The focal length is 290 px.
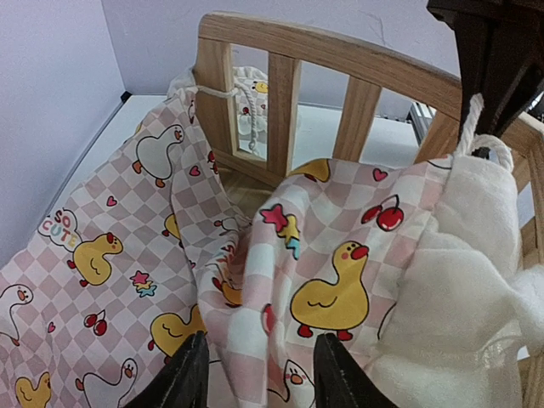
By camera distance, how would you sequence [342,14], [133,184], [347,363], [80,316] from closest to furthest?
[347,363]
[80,316]
[133,184]
[342,14]

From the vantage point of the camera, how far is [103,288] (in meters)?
0.192

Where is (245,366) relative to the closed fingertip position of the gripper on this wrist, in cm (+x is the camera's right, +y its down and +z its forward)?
(-0.8, 1.8, 1.5)

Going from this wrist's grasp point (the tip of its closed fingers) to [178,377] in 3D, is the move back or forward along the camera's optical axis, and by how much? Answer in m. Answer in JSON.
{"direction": "back", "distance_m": 0.027}

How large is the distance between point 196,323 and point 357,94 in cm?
20.1

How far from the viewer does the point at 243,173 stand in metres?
0.369

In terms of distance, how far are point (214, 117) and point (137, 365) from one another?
258mm

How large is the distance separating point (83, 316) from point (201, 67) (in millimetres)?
249

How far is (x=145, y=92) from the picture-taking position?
2.318 ft

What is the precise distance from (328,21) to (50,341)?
651 millimetres

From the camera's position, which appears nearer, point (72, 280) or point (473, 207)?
point (473, 207)

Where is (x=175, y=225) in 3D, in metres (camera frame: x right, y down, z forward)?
(-0.073, 0.022, 0.232)

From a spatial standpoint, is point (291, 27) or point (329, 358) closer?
point (329, 358)

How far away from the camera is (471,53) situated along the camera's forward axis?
4.50 inches

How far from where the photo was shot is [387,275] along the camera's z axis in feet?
0.410

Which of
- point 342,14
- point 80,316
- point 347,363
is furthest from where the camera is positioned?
point 342,14

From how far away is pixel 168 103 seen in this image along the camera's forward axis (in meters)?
0.252

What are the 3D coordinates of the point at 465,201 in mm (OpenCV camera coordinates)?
(97, 1, 117)

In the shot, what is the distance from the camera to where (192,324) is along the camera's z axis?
16.9 centimetres

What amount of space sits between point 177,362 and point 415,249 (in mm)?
111

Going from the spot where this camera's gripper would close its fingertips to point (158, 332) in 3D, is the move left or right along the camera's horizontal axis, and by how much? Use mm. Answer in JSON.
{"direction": "left", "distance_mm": 66}

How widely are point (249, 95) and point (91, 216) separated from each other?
0.418m

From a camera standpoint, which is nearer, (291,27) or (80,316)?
(80,316)

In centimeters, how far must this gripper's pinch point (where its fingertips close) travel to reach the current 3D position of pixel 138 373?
10.1

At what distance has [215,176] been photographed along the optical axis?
0.835 ft

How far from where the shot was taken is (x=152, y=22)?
0.546 meters

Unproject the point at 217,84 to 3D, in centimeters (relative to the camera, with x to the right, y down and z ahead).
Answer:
(-4.8, -11.6, 27.7)
